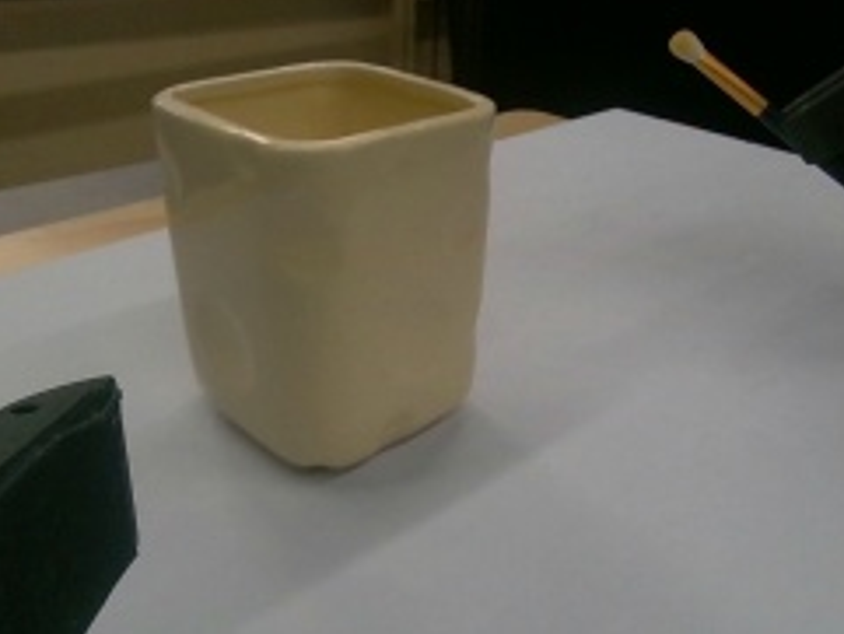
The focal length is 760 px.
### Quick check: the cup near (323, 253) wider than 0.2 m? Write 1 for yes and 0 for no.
0

